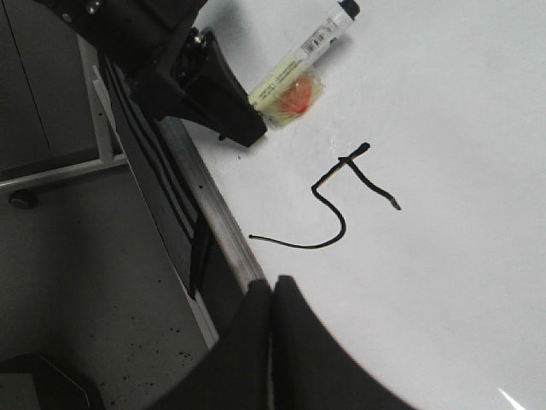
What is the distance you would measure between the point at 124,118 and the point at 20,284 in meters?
0.764

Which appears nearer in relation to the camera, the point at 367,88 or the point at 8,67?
the point at 367,88

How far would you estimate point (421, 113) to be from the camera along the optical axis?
0.858ft

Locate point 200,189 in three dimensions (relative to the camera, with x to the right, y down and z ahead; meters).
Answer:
(-0.061, -0.005, 0.334)

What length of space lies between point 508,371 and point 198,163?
25.2 cm

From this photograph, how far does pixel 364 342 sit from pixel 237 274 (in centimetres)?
9.8

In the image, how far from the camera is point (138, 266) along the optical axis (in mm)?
1238

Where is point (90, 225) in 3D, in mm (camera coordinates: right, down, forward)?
(-569, 91, 1282)

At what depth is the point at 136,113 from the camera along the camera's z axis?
610 millimetres

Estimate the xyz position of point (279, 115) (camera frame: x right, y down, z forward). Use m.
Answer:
(0.002, -0.058, 0.304)

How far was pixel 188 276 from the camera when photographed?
2.121 ft

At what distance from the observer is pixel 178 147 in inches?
13.96

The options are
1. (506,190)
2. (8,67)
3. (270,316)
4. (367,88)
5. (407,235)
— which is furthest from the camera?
(8,67)

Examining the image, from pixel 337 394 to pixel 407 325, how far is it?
0.650ft

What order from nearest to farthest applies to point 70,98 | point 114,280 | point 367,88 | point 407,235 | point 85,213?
1. point 407,235
2. point 367,88
3. point 70,98
4. point 114,280
5. point 85,213

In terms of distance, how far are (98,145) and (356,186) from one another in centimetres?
114.4

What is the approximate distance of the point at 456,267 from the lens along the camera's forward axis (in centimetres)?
23.6

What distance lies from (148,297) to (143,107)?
105.9 centimetres

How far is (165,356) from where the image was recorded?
3.673 ft

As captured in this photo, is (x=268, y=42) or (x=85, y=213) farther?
(x=85, y=213)

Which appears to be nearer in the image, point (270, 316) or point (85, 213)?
point (270, 316)

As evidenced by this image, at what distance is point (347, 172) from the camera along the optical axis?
0.918 ft

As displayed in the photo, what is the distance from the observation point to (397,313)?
24.9 cm
